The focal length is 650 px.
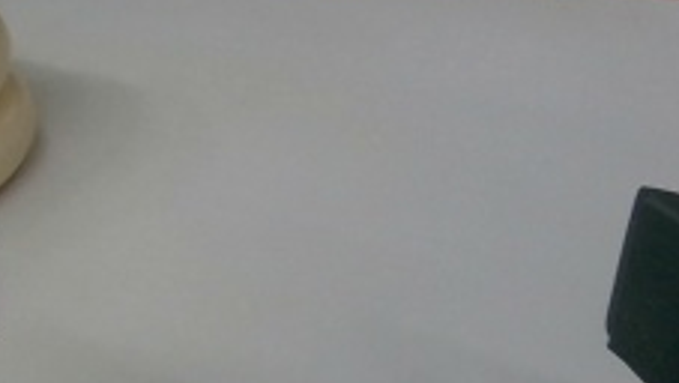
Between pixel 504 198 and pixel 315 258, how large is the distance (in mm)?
71

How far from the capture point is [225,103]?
0.941ft

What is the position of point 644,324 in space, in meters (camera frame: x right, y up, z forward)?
(0.036, -0.016, 0.086)

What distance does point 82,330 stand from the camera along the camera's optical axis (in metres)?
0.195

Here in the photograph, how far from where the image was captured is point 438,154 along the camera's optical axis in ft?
0.847

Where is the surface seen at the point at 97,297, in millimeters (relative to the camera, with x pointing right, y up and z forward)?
(-79, -35, 204)

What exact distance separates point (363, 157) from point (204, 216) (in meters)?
0.067

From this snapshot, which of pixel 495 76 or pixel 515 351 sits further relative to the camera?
pixel 495 76

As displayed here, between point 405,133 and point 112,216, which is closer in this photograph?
point 112,216

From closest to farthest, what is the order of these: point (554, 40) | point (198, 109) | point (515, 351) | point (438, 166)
1. point (515, 351)
2. point (438, 166)
3. point (198, 109)
4. point (554, 40)

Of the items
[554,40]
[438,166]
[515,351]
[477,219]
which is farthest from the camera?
[554,40]

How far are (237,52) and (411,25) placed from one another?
0.089m

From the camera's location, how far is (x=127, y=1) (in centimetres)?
37.1

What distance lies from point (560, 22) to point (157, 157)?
0.207 meters

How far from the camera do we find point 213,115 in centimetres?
28.0

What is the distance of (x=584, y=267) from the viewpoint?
0.215m

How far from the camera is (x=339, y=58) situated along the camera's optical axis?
1.029 feet

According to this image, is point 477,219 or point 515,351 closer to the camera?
point 515,351

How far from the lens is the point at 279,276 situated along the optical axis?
0.211 metres

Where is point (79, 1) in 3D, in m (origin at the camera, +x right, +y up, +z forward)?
(-0.158, 0.116, 0.374)

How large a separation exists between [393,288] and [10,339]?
12.1 cm

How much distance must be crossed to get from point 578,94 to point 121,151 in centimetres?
19.2

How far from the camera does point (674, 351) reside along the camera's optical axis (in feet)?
0.271
